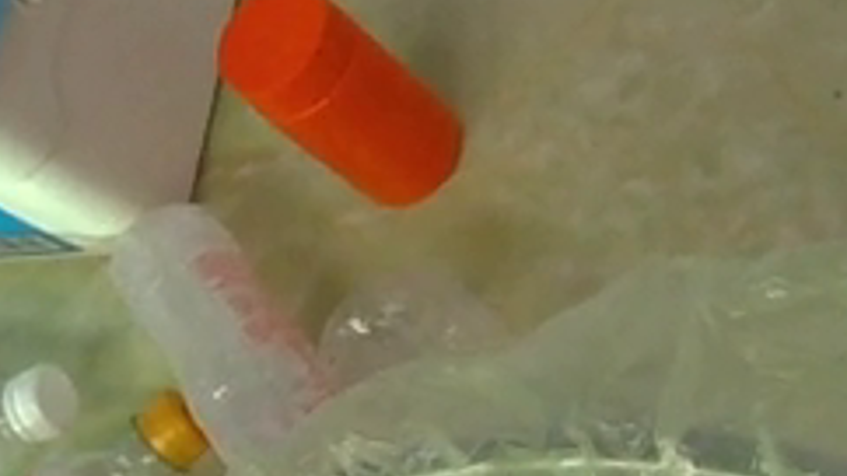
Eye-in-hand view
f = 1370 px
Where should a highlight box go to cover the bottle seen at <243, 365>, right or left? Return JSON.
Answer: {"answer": "left"}
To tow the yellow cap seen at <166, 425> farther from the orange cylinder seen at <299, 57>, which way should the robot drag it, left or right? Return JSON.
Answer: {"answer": "left"}
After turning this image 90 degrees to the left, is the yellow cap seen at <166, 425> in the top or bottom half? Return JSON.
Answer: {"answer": "bottom"}
